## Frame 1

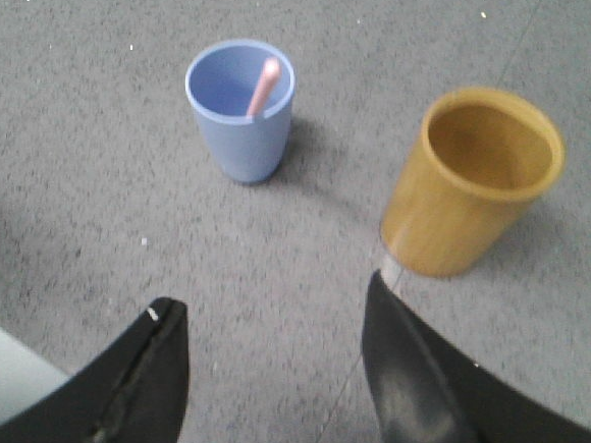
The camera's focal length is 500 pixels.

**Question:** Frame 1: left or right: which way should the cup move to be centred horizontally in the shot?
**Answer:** Left.

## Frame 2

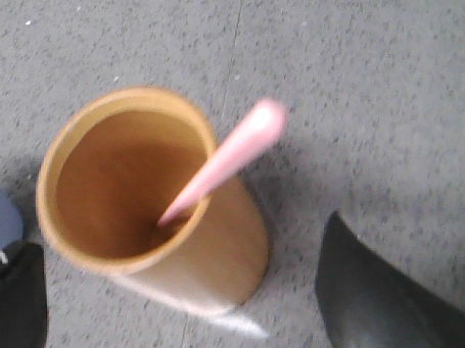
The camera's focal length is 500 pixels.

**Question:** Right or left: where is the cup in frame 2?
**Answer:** Left.

